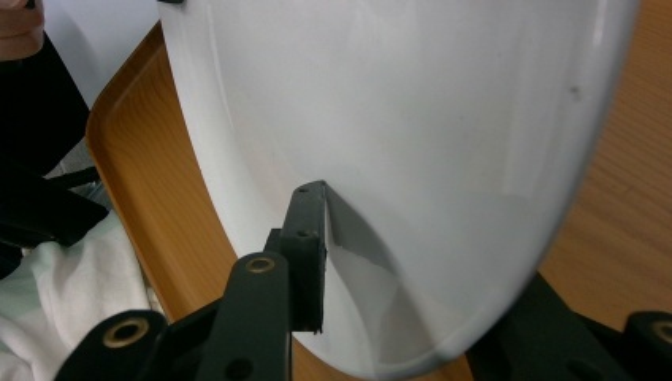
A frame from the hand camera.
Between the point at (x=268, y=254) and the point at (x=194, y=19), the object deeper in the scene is the point at (x=194, y=19).
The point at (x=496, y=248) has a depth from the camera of 0.062 metres.
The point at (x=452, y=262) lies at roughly 0.071 metres from the camera.
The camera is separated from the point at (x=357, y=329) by 0.090 metres.
